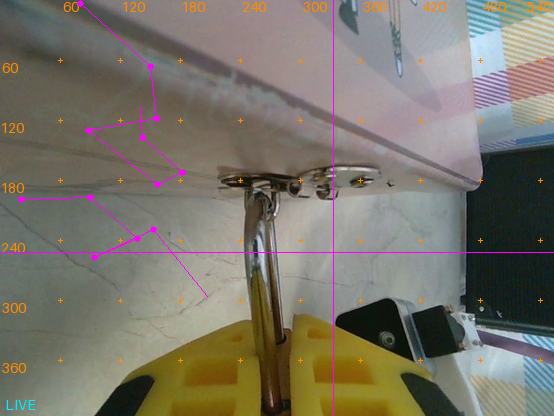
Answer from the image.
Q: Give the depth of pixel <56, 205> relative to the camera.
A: Close to 9.6 centimeters.
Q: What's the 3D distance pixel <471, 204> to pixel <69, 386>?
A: Looks like 63.7 centimeters.
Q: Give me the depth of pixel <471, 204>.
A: Looks like 58.5 centimeters.
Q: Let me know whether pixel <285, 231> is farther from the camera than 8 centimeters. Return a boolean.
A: true
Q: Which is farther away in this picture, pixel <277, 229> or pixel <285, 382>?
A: Looks like pixel <277, 229>.
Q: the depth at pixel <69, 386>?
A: It's 9.6 centimeters away.
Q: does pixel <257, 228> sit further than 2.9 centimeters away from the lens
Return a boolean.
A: true
